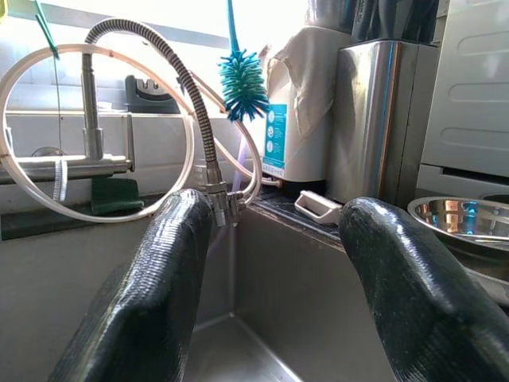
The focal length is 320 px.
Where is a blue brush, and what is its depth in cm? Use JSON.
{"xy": [241, 83], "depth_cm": 40.4}
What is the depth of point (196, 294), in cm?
8.0
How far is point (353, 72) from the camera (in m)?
0.452
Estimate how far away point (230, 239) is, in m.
0.545
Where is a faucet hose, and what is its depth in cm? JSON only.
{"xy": [200, 120], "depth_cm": 37.1}
